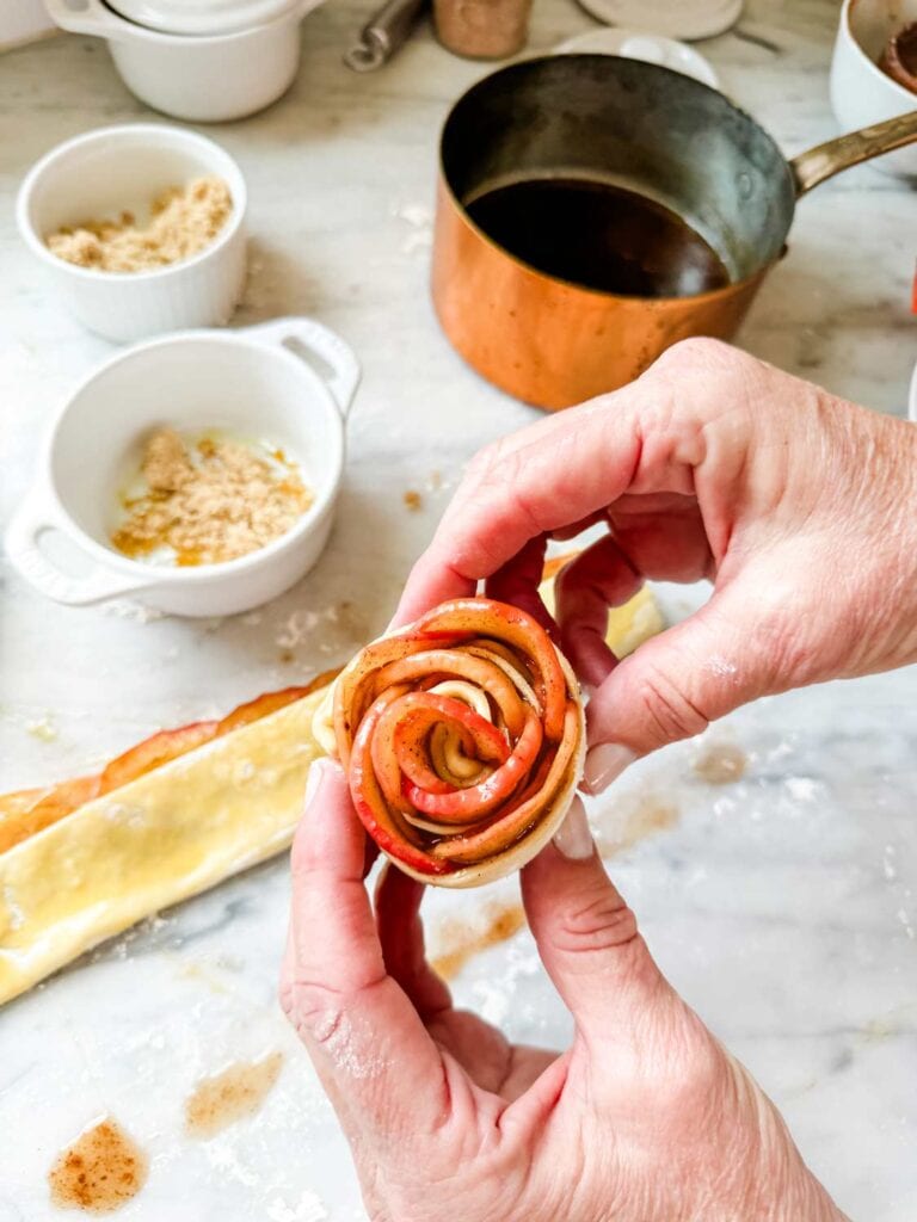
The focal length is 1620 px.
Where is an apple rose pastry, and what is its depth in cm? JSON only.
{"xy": [460, 742], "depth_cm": 38.0}
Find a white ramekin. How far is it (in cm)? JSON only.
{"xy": [134, 187], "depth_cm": 56.0}
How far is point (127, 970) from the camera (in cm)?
45.5
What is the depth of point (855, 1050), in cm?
46.3
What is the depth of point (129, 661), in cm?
49.7
